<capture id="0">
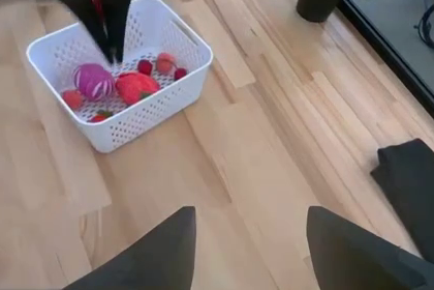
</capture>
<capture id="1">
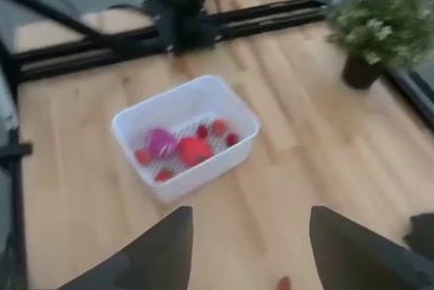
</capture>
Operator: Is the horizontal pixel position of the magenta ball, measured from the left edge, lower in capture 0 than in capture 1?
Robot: yes
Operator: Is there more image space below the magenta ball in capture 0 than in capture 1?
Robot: yes
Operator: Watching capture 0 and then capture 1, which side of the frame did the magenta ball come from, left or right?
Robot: left
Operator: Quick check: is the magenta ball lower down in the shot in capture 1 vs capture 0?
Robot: yes
